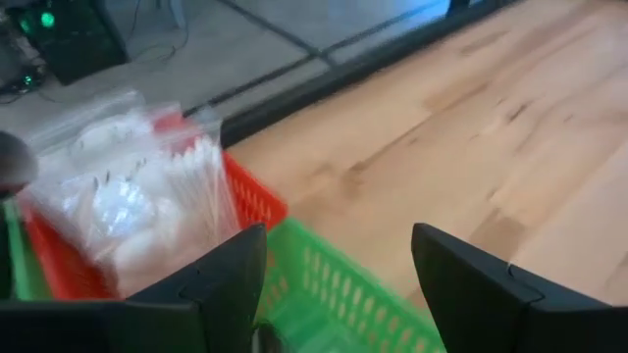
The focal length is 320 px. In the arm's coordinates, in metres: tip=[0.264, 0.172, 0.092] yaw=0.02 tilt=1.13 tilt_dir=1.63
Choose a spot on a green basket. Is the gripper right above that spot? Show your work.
Green basket: pixel (332, 310)
Spot straight below the gripper: (347, 326)
Offset right in the image ≈ -0.009 m
Offset up in the image ≈ 0.010 m
Image right, in the arm's axes = (cos(yaw), sin(yaw)) = (cos(0.02), sin(0.02)) = (1.000, 0.020)
Image up, in the arm's axes = (-sin(yaw), cos(yaw)) = (-0.020, 1.000)
Move = offset right × image right + offset up × image up = -0.009 × (1.000, 0.020) + 0.010 × (-0.020, 1.000) = (-0.009, 0.010) m
New position = tip + move = (0.264, 0.172) + (-0.009, 0.010) = (0.255, 0.182) m
Length of the move = √((-0.009)² + 0.010²) = 0.013 m
Lined up (within 0.02 m)? 0.013 < 0.02, so yes
